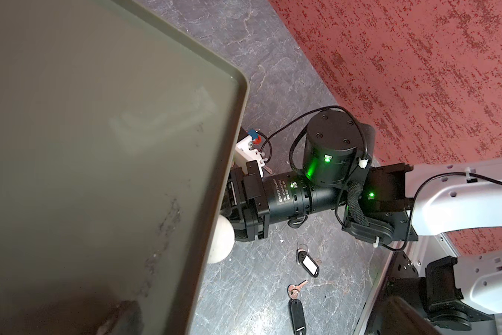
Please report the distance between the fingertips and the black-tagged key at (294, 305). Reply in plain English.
Straight-line range from the fingertips to the black-tagged key at (294, 305): 315 mm.
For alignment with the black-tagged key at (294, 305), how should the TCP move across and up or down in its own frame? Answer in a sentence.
Aligning the claw with the black-tagged key at (294, 305) in the tool frame takes 51 mm right and 250 mm down.
